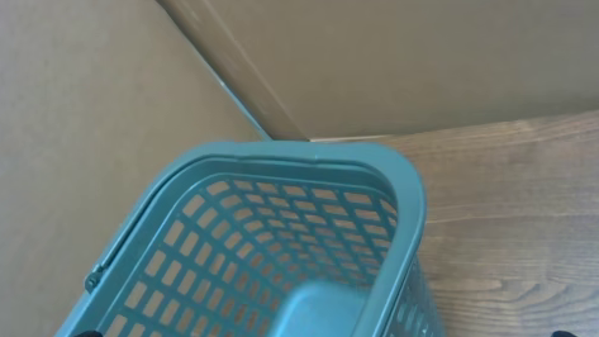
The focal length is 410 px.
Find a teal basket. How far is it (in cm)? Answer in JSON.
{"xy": [257, 303], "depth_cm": 53.7}
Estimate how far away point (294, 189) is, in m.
0.385
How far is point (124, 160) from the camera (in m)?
0.626
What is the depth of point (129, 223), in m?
0.419
